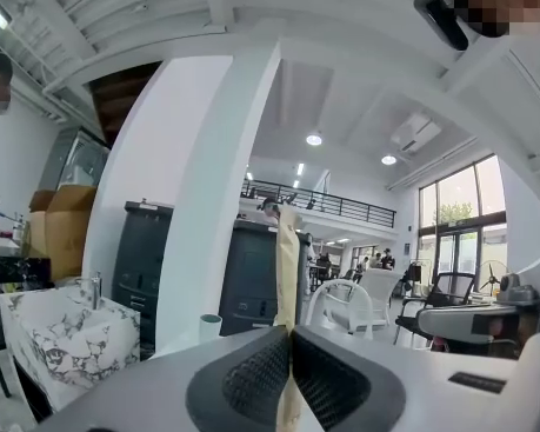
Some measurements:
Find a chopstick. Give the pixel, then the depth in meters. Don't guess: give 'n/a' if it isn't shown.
n/a

